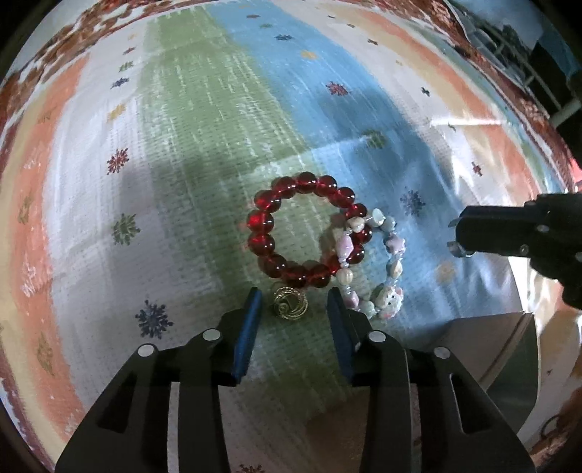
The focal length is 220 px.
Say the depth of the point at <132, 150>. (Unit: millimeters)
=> 123 mm
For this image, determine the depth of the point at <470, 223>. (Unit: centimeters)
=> 8.5 cm
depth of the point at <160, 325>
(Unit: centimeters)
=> 10.2 cm
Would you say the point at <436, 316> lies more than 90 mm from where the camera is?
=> yes
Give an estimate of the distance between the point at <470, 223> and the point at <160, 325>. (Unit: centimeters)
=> 17.1 cm
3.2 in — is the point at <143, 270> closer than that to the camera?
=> no
